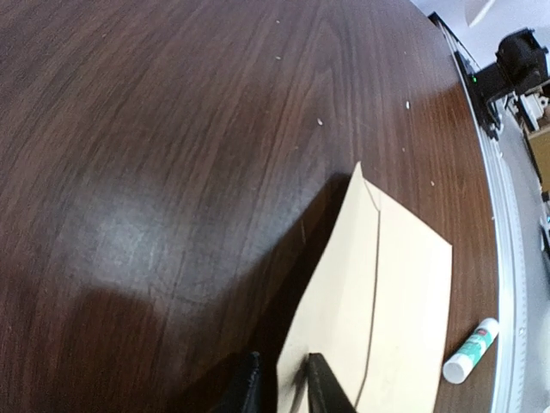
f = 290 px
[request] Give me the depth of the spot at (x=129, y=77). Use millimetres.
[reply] 109 mm
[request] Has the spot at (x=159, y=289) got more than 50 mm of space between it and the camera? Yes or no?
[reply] yes
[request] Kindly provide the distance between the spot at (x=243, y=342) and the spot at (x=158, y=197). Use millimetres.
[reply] 66 mm
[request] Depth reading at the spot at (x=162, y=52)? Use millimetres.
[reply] 121 mm
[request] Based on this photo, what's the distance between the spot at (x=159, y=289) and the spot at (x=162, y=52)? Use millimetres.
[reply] 113 mm
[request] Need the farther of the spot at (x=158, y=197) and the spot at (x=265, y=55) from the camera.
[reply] the spot at (x=265, y=55)
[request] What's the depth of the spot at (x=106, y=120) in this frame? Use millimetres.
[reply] 100 mm
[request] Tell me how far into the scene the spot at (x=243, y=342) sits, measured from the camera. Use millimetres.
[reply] 107 mm
